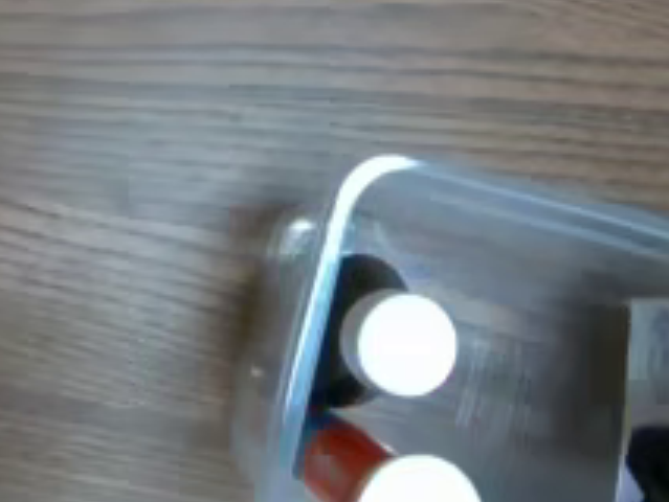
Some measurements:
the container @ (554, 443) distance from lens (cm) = 44.7
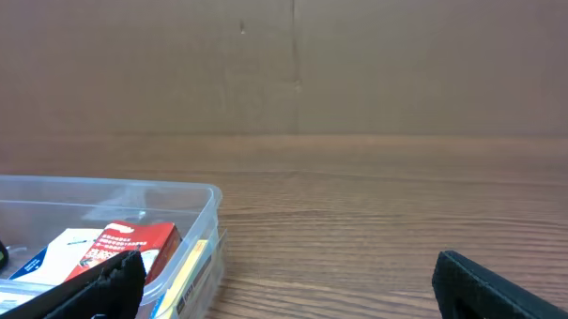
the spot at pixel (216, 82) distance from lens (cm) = 62.9
